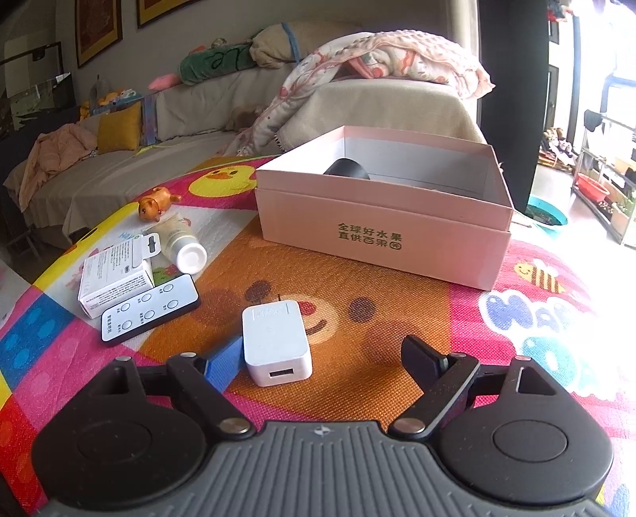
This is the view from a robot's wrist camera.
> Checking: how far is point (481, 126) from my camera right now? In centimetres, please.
Its depth is about 77 centimetres.
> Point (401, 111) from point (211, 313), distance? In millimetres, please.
Best guess: 413 millimetres.
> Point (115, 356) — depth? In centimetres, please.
It's about 16 centimetres away.
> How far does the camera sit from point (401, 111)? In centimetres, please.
That's 42 centimetres.
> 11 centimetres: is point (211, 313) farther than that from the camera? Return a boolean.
True
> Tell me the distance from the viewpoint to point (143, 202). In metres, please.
Looks like 0.30 metres.
